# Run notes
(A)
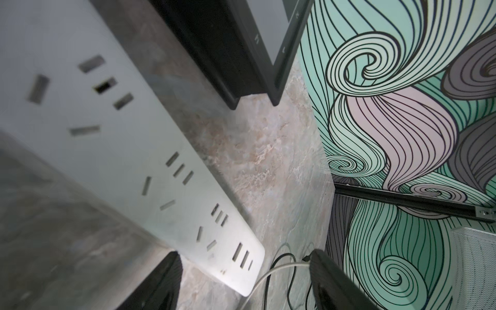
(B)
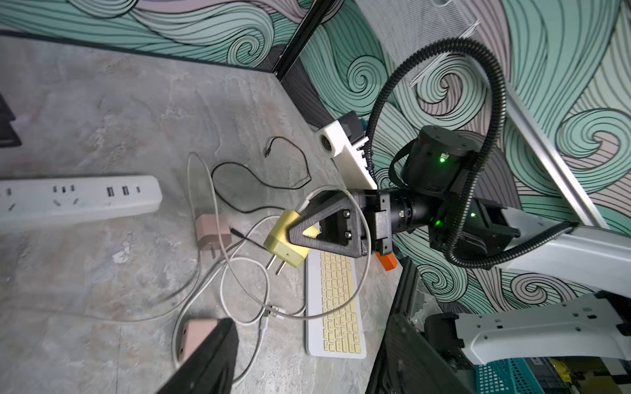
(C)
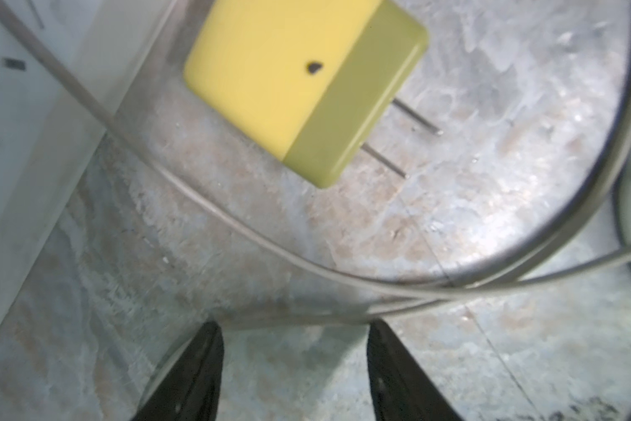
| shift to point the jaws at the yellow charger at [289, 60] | 0.1 centimeters left and 8.0 centimeters up |
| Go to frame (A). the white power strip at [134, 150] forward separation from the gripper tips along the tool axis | 0.6 centimeters |
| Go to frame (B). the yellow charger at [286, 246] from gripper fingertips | 13.0 centimeters |
